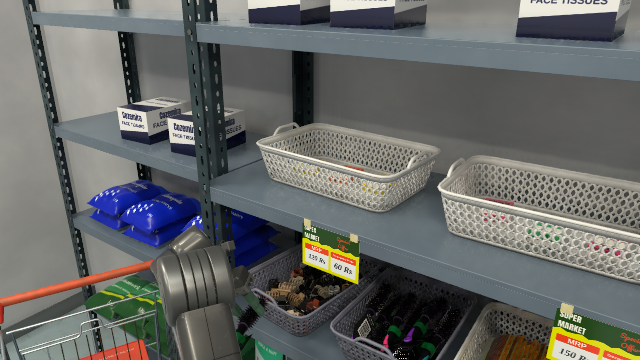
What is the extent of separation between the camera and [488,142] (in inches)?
49.03

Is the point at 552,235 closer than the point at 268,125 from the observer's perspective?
Yes

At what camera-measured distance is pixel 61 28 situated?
7.486 feet

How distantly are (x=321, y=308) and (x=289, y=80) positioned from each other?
739 millimetres

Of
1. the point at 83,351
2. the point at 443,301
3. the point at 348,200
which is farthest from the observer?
the point at 83,351

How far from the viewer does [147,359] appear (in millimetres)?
1436

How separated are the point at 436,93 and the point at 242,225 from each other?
71.2 centimetres

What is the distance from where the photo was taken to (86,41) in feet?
7.188

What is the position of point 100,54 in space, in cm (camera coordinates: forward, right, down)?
(215.6, -98.2, -56.2)

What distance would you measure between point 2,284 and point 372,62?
227.1 centimetres

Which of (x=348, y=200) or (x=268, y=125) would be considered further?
(x=268, y=125)

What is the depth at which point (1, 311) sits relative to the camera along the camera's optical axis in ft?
4.455

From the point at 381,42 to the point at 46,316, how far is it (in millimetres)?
2678

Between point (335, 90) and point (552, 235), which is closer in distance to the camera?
point (552, 235)

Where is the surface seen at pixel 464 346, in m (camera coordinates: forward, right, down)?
(1.114, 0.334, 0.385)

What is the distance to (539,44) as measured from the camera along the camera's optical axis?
696 millimetres

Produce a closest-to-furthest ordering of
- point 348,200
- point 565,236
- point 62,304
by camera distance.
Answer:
point 565,236 → point 348,200 → point 62,304

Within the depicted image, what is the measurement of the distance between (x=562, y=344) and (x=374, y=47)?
598 mm

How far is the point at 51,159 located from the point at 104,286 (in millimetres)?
806

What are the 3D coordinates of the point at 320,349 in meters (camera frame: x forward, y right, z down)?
(1.227, 0.001, 0.432)

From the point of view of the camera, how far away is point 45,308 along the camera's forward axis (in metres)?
2.696

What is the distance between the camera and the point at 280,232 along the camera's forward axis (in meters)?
1.667

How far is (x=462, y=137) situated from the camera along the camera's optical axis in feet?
4.207
